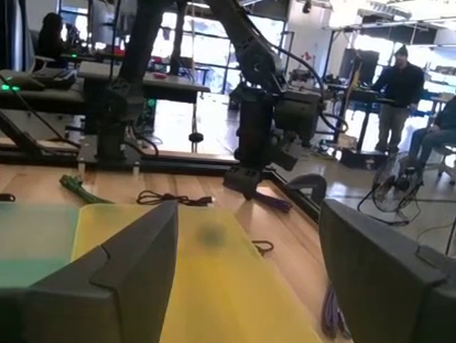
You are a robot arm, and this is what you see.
Question for the scene: gripper goes 8 centimeters ahead in its facing direction — is the yellow tray at (235, 311) still beyond it? (Y/N)

Y

